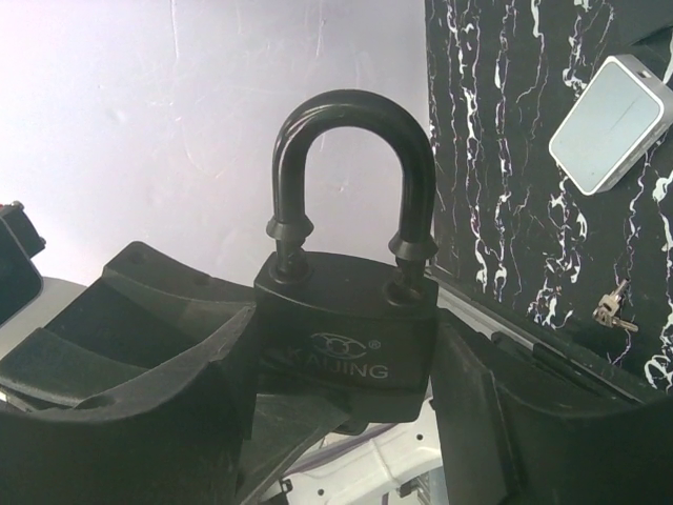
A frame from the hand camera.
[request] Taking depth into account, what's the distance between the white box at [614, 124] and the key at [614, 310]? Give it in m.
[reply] 0.178 m
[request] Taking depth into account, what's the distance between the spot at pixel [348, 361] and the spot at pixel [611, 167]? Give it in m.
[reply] 0.357 m
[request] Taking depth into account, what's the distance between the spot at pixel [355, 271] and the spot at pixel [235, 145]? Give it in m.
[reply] 0.547 m
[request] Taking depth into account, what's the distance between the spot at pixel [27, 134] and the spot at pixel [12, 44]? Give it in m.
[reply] 0.097 m
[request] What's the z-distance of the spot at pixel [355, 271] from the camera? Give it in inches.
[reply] 5.4 in
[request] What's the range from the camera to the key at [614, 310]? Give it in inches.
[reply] 16.9 in
